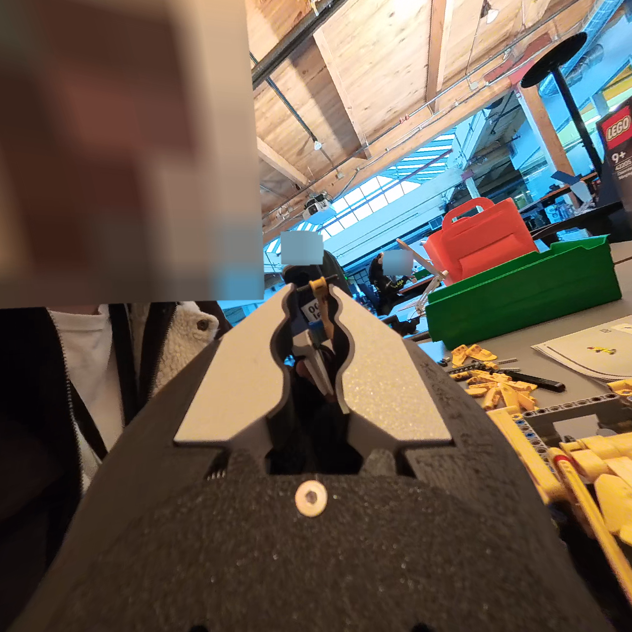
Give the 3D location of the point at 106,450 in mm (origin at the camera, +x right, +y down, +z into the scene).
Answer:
(-182, 116, 230)

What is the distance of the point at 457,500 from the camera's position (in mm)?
49

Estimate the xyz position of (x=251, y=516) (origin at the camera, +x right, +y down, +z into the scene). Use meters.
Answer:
(-0.012, 0.036, 0.047)

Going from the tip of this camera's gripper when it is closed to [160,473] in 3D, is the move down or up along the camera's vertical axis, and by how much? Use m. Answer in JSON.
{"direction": "down", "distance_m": 0.049}

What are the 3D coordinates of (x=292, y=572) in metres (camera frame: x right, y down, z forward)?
(-0.004, 0.040, 0.041)

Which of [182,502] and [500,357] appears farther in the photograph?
[500,357]

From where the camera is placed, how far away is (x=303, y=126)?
3.882m

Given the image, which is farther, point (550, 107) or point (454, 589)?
point (550, 107)

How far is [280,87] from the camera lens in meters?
3.126

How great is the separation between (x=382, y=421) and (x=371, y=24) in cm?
422.0

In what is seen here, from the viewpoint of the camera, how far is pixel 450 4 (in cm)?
272.2

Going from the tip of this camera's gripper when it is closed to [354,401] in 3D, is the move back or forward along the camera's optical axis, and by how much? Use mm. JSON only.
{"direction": "back", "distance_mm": 79}

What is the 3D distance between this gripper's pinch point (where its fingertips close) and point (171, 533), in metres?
0.122

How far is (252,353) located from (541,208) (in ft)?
15.381

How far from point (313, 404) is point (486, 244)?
3.137 ft

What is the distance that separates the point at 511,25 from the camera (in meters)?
3.700

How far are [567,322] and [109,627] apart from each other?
574 millimetres

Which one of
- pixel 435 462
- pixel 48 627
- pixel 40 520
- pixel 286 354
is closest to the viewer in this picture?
pixel 48 627

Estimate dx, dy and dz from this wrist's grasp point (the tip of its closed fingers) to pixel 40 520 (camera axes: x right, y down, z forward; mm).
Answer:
(-179, 149, 21)

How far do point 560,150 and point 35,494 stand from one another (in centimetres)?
604.5

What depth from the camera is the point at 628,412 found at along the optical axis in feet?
0.562

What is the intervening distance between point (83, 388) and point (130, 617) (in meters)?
0.262

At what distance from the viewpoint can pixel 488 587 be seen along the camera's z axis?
0.130 feet

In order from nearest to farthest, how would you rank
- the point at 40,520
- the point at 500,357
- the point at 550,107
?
the point at 40,520 < the point at 500,357 < the point at 550,107

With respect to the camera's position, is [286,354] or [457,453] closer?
[457,453]

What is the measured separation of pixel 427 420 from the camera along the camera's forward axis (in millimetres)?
68

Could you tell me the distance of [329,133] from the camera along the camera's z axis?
427.0 cm
